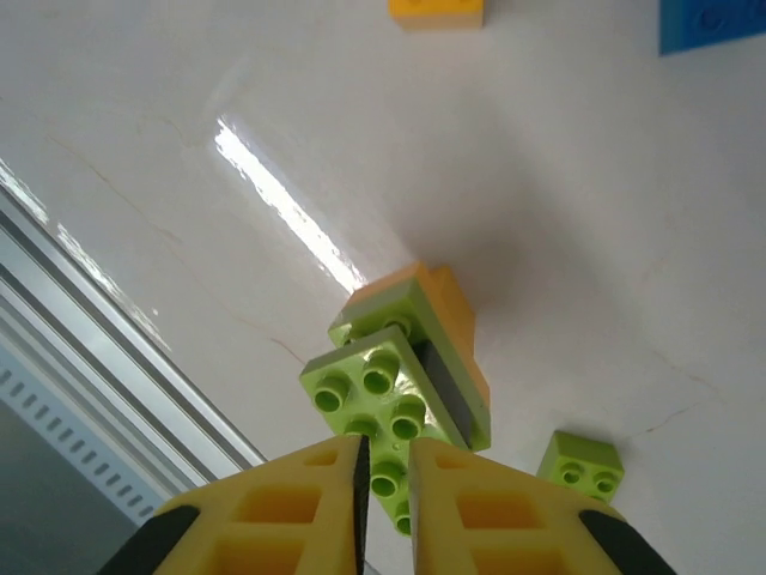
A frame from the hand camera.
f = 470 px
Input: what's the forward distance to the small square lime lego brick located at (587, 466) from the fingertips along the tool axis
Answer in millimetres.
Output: 96 millimetres or so.
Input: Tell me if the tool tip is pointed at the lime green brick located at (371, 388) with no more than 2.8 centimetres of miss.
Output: Yes
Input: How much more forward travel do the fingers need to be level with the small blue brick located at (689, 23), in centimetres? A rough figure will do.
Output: 11 centimetres more.
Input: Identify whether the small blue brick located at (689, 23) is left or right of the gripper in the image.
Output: It's right for the small blue brick located at (689, 23).
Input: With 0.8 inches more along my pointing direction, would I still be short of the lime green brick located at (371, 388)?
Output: Yes
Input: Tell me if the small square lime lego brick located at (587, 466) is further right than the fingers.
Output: Yes
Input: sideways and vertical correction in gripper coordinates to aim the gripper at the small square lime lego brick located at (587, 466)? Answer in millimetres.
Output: The in-plane displacement from the gripper axis to the small square lime lego brick located at (587, 466) amounts to 98 millimetres to the right and 107 millimetres down.
